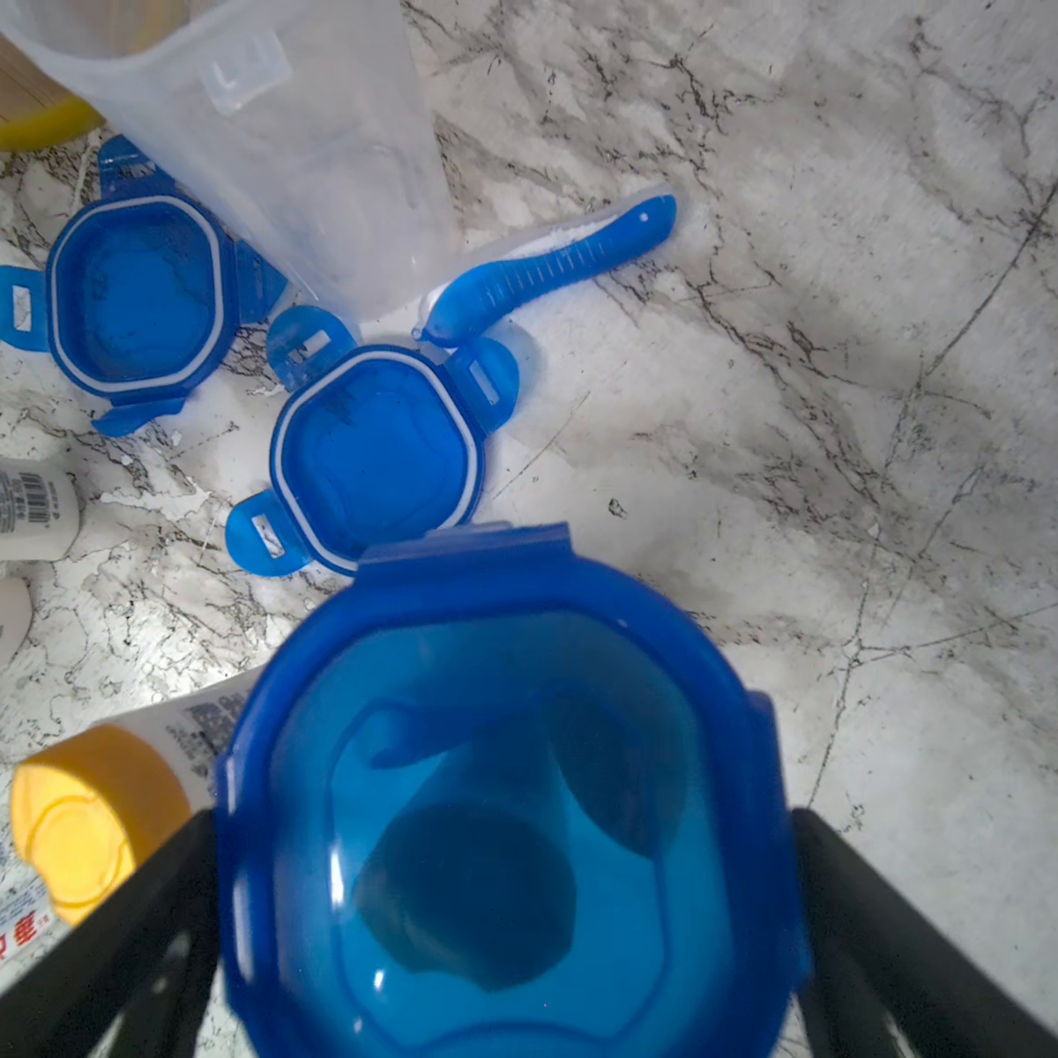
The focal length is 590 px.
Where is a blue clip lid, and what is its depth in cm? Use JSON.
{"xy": [149, 288], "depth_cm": 25.4}
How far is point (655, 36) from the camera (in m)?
0.24
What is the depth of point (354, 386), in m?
0.24
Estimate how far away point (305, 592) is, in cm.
24.4
